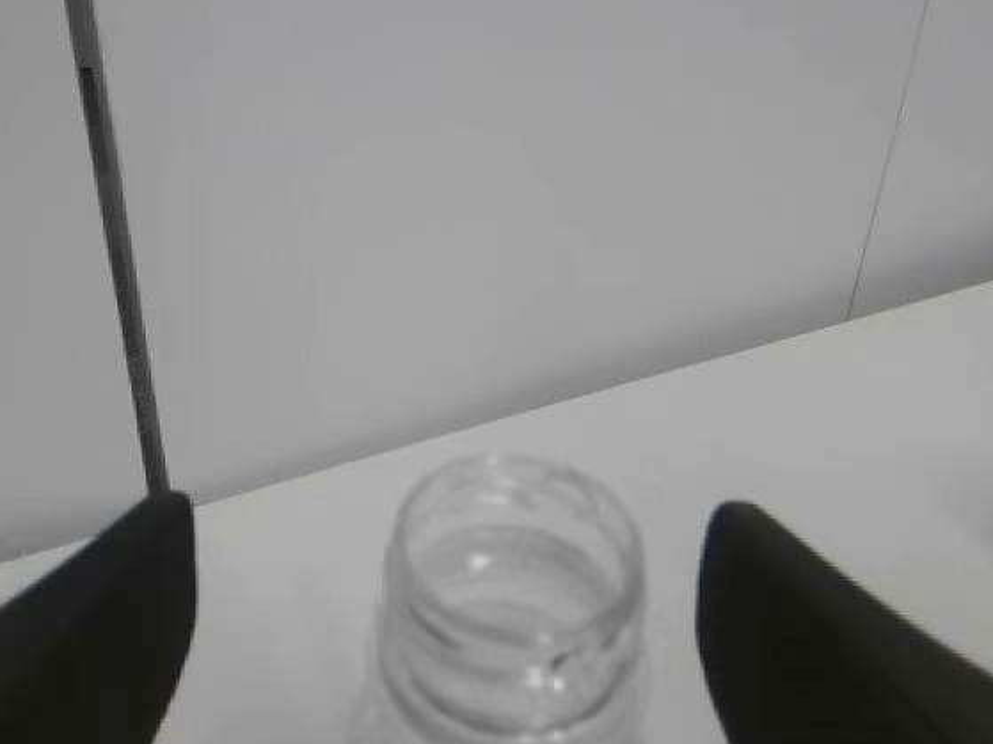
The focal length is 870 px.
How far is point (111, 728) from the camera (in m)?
0.092
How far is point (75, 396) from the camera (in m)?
0.313
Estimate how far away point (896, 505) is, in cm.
36.5
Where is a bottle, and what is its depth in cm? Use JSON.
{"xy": [505, 649], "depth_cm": 29.6}
